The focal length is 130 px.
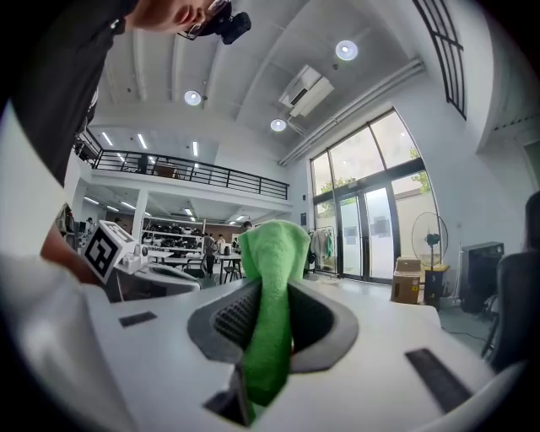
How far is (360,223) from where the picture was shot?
308.7cm

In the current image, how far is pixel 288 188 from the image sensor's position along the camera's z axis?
18.782ft

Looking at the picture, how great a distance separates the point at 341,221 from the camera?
3638 mm

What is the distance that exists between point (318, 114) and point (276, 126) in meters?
1.82

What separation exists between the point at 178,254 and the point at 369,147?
7.12m

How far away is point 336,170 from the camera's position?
3.97 metres

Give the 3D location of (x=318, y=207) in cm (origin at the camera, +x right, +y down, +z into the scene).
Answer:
(160.0, -28.5, 449.9)

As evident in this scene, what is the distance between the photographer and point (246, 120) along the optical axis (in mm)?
4691

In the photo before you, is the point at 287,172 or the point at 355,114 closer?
the point at 355,114

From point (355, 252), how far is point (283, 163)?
475.5 centimetres

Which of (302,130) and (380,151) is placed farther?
(302,130)

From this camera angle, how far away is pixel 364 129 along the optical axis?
3.01 metres

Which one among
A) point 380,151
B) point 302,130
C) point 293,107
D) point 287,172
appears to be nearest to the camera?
point 380,151

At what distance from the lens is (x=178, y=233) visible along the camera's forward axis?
346.6cm

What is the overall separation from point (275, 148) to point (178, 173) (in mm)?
4407

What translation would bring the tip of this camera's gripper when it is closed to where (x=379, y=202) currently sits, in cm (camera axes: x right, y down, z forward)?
(267.3, -38.2, 259.5)

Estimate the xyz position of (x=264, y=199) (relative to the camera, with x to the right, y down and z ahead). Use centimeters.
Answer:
(-38.4, -58.1, 474.7)

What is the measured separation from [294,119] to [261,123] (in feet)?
4.92

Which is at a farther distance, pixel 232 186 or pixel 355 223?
pixel 232 186

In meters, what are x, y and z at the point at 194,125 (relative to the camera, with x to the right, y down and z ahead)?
(-3.420, -3.826, 4.218)

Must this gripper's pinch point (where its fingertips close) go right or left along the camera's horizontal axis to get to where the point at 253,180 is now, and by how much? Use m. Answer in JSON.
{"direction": "left", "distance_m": 0.830}

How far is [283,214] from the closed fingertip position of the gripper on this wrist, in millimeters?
5788

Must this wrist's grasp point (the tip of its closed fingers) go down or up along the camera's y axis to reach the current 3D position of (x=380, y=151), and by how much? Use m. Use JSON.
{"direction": "up", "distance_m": 1.772}

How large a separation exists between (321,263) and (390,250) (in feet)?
7.65

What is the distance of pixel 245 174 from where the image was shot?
477.3 centimetres

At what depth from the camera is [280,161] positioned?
5.69 metres

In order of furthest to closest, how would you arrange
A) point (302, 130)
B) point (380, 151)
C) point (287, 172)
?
1. point (287, 172)
2. point (302, 130)
3. point (380, 151)
